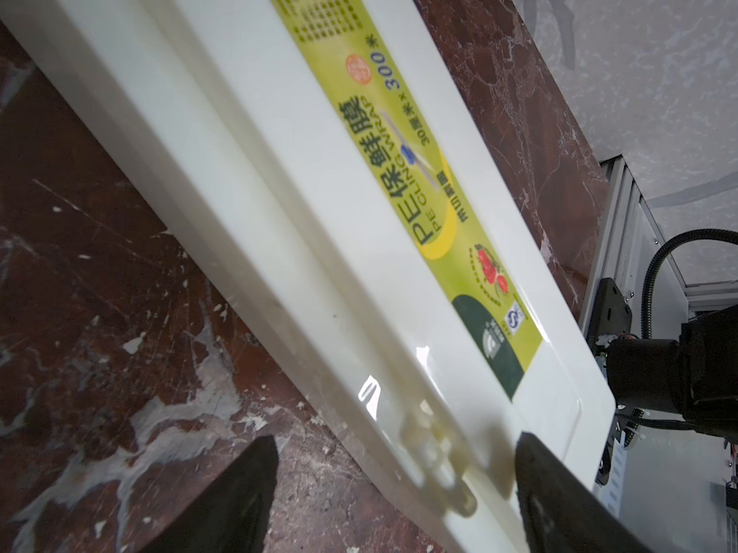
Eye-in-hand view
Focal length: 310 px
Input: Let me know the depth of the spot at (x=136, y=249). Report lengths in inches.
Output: Around 5 in.
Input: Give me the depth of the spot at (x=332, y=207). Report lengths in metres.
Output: Around 0.08 m.
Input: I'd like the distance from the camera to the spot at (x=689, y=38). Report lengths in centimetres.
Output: Around 32 cm.
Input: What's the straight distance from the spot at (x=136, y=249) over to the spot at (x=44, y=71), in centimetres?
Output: Around 7 cm.
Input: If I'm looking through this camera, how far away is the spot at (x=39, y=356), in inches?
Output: Around 5 in.
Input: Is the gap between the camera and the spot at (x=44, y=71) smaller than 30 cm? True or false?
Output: True.
